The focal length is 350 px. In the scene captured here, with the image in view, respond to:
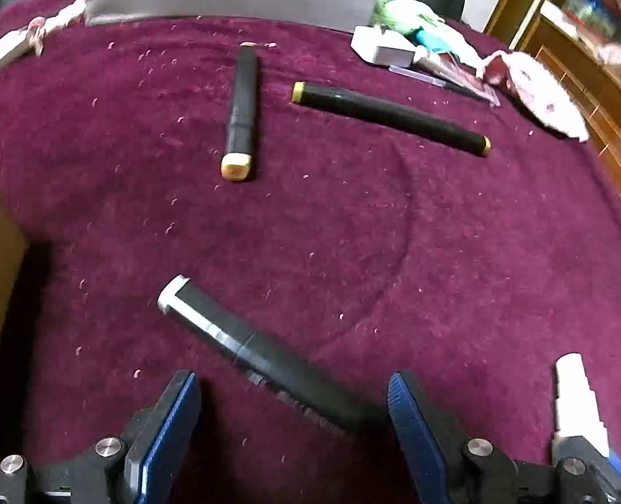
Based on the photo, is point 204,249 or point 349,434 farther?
point 204,249

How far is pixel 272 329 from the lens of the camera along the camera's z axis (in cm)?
13.4

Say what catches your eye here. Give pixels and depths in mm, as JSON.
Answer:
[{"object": "white bottle", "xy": [577, 399], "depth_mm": 127}, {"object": "white charger", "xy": [382, 52], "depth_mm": 267}, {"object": "grey cap", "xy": [255, 348], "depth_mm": 115}]

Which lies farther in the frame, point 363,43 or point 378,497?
point 363,43

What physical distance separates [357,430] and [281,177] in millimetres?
125

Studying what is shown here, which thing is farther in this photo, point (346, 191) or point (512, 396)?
point (346, 191)

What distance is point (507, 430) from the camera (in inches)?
5.13

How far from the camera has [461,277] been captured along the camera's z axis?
17.1cm

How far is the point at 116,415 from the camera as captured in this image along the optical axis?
10.2 cm

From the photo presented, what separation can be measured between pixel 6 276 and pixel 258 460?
12.4cm

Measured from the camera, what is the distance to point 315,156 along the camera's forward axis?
0.192 m

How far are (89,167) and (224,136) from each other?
7.7 cm

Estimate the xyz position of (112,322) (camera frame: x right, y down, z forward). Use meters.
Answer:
(-0.077, 0.026, 0.120)

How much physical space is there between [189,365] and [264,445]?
0.040m

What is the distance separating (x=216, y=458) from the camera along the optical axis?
10.3 centimetres

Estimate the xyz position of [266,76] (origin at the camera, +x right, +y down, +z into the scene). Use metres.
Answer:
(-0.029, -0.127, 0.230)

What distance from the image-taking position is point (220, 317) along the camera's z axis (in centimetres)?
11.9

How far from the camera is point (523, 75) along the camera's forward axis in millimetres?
298
